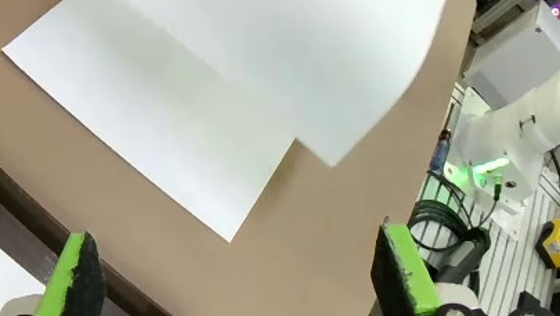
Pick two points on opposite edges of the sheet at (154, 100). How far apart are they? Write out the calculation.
Physical size ≈ 29.4 cm
Edges: (46, 14), (263, 188)
Size in pixels = √((263 − 46)² + (188 − 14)²) = 278 px
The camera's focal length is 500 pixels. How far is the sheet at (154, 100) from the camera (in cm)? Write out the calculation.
Depth = focal length × physical size ÷ size in pixels = 500 × 29.4 ÷ 278 = 52.9 cm
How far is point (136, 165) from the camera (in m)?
0.474
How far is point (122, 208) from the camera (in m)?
0.450
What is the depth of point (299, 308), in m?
0.471
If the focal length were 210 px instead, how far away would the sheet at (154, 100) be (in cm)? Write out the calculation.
Depth = focal length × physical size ÷ size in pixels = 210 × 29.4 ÷ 278 = 22.2 cm
